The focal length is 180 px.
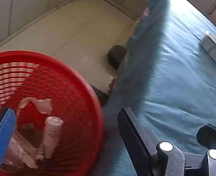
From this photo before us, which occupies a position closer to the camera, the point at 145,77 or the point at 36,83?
the point at 145,77

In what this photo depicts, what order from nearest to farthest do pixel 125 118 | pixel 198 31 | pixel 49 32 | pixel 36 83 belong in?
pixel 125 118
pixel 36 83
pixel 198 31
pixel 49 32

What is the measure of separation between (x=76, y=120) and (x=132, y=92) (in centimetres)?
9.9

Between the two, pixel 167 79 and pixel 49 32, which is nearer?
pixel 167 79

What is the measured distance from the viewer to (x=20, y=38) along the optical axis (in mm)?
1009

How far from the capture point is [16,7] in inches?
31.36

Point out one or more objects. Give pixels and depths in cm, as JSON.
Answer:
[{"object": "blue cloth", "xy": [170, 79], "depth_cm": 26.2}, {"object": "white bottle", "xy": [52, 136], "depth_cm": 30.8}, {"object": "small box", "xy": [213, 46], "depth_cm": 39.4}, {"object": "pale floor", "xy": [68, 26], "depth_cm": 126.8}, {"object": "red basket", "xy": [83, 91], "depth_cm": 26.8}]

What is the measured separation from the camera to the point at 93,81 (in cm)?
112.7

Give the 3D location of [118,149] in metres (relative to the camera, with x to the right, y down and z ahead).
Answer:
(0.013, 0.062, 0.177)

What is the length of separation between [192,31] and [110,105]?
12.60 inches

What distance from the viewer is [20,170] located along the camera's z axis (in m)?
0.278

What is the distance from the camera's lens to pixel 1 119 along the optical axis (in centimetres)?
8.9

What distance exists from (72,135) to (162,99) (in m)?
0.154

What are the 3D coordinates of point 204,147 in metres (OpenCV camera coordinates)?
(0.145, 0.090, 0.230)

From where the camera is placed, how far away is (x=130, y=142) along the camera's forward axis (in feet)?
0.323

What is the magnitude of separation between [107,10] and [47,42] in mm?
791

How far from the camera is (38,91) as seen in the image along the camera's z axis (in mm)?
301

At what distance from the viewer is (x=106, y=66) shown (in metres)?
1.239
